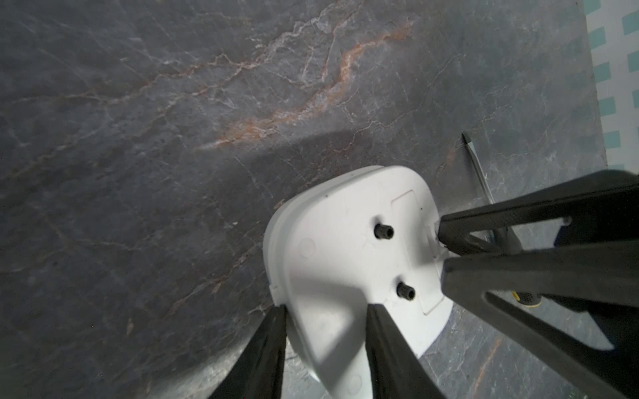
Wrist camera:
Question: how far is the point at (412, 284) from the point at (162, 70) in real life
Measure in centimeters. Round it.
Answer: 15 centimeters.

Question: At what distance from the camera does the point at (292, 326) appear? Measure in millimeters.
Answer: 88 millimeters.

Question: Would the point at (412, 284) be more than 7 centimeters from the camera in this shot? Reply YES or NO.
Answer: YES.

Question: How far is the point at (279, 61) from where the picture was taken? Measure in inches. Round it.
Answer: 5 inches.

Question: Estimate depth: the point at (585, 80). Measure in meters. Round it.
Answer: 0.36 meters.

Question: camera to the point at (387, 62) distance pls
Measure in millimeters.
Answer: 161 millimeters.

